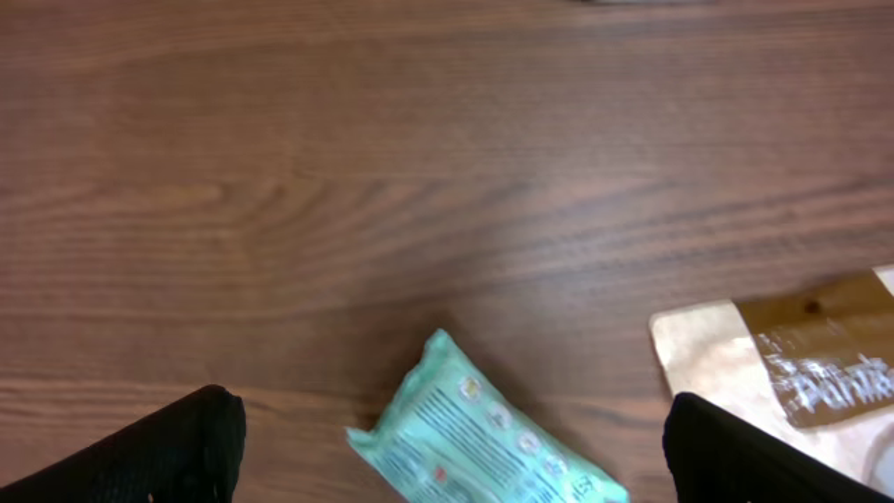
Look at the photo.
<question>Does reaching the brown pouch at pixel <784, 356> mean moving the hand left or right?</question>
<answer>right</answer>
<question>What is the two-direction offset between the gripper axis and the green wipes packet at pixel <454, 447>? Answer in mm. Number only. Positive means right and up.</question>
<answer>(4, -113)</answer>
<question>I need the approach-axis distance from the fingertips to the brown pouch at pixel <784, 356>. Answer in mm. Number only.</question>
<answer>103</answer>
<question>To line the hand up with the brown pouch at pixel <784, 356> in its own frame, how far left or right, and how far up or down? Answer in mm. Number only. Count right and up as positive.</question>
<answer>(163, -69)</answer>
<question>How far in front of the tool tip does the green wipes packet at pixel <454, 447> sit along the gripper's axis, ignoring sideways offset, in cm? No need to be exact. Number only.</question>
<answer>9</answer>
